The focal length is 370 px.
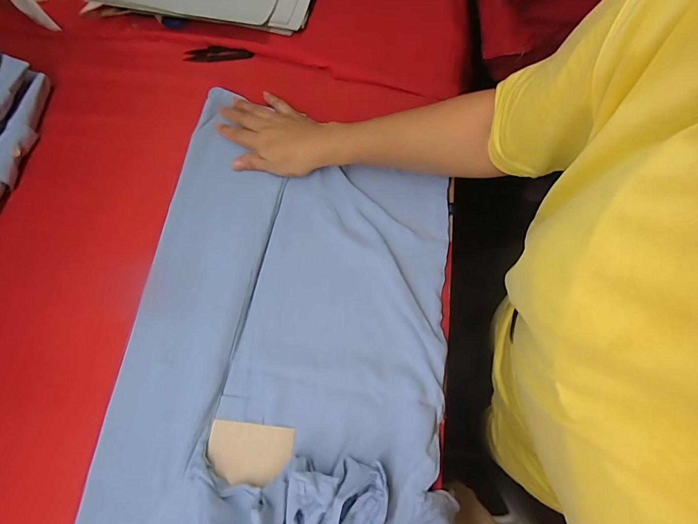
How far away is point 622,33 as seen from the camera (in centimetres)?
19.2

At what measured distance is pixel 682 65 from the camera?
16.7cm

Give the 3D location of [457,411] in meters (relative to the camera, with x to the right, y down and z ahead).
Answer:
(0.323, 0.448, 1.111)

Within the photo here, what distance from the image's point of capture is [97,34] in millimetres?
555

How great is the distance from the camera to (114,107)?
1.753 ft

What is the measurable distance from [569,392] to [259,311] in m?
0.306

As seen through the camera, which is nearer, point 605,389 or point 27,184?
point 605,389

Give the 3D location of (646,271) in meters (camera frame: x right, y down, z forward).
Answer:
(0.139, 0.004, 0.174)

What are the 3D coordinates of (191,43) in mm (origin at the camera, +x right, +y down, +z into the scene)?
(-228, -316, 538)

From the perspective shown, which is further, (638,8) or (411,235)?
(411,235)

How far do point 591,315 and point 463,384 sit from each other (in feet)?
3.339

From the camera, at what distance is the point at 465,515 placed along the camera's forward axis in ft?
1.828

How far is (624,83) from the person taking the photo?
7.72 inches

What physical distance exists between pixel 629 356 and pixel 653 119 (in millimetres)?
118

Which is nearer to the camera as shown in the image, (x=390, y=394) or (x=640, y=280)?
(x=640, y=280)

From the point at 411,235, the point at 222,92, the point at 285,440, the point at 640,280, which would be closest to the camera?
the point at 640,280

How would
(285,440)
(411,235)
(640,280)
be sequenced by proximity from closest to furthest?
(640,280) < (285,440) < (411,235)

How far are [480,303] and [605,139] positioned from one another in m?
1.003

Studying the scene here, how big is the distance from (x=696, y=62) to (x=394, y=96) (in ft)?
1.266

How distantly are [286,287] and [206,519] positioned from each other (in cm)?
22.9

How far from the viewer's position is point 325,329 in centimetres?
41.0

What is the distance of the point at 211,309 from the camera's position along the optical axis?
0.426 meters

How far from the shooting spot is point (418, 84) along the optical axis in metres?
0.511
